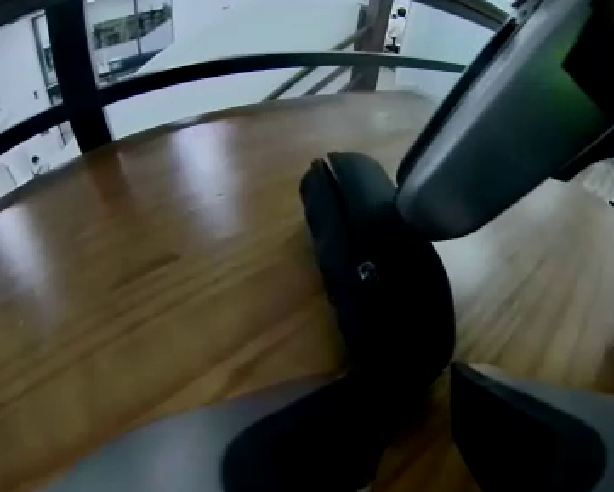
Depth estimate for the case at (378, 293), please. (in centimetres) About 9.6 centimetres.
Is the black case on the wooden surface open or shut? The black case is shut.
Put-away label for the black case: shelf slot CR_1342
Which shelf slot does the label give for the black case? The label gives shelf slot CR_1342.
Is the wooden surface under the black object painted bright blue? No, it's brown.
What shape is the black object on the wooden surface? A long, rounded oval
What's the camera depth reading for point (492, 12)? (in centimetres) About 47.9 centimetres.
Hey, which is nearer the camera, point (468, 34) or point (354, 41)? Point (354, 41).
